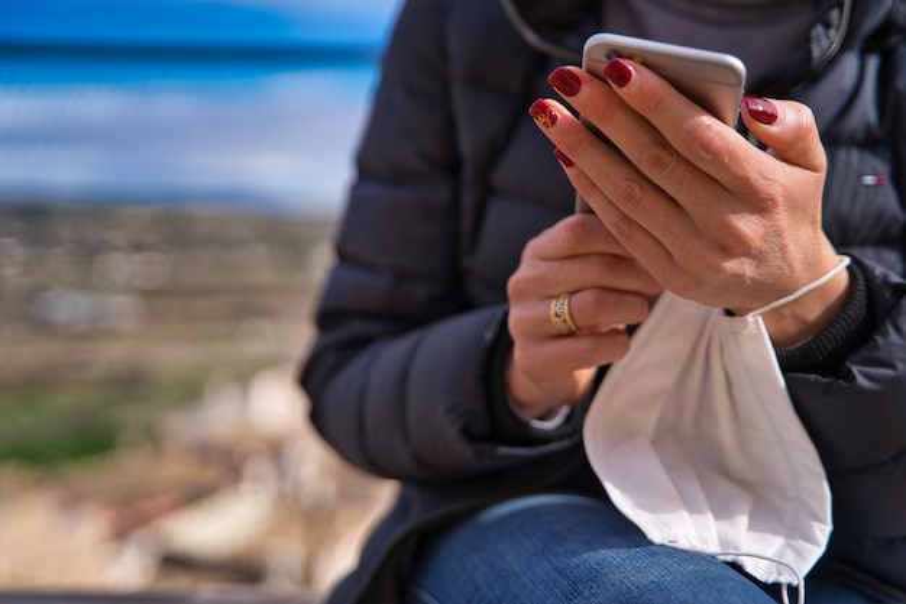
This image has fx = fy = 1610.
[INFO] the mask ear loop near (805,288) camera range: 70.3cm
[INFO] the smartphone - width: 6.5cm
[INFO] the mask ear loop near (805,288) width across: 0.3cm
